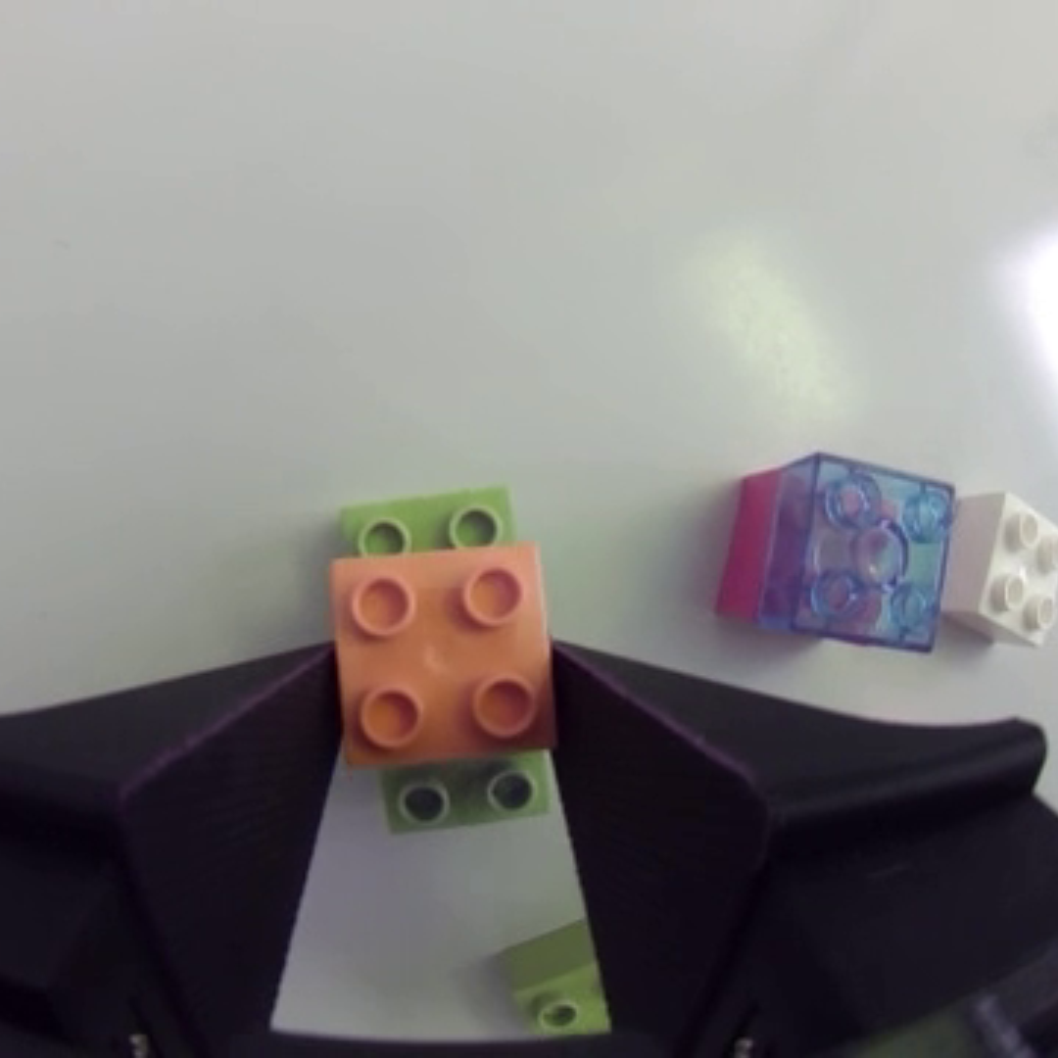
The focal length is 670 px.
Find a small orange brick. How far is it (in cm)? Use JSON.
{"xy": [448, 648], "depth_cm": 9.8}
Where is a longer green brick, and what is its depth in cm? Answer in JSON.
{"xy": [439, 530], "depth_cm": 11.7}
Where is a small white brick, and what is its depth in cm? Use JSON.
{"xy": [1006, 568], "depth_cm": 11.6}
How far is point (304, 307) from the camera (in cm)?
14.3
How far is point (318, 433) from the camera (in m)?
0.140
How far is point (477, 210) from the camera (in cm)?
14.4
